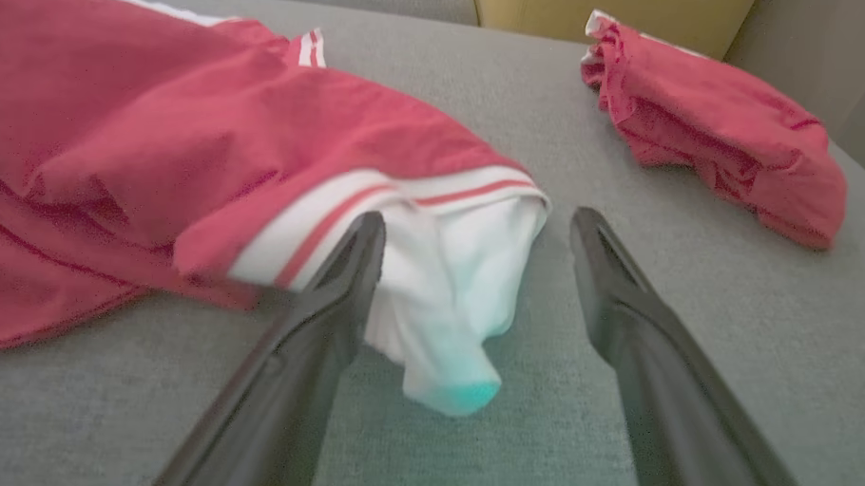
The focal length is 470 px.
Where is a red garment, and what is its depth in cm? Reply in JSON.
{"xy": [701, 117], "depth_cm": 23.5}
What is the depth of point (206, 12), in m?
0.342
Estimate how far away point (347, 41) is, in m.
0.335
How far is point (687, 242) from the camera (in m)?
0.235
